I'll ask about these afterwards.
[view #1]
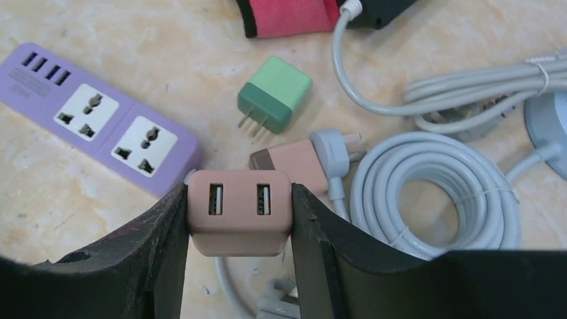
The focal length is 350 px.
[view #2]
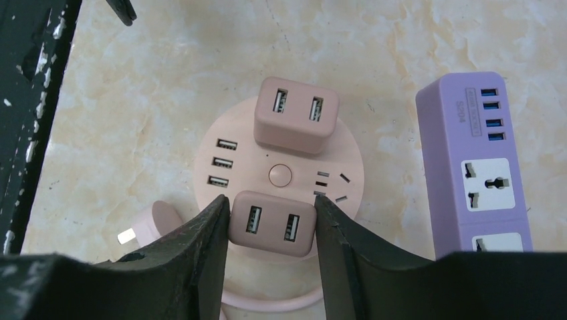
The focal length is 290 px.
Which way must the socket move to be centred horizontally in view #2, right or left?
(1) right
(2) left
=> 2
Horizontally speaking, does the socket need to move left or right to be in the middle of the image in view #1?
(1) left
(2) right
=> 2
